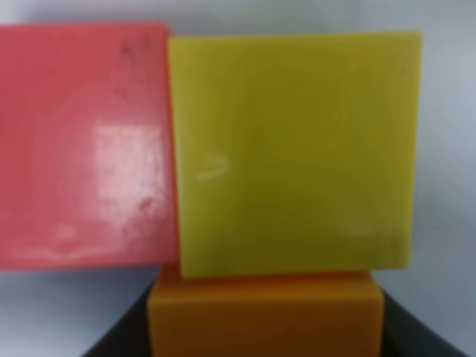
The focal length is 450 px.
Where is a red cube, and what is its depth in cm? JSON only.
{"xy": [85, 141], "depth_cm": 9.1}
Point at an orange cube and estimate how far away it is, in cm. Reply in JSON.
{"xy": [264, 315], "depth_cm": 8.6}
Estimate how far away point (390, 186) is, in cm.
8.5
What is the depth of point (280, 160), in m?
0.083
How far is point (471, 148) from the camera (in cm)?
11.0
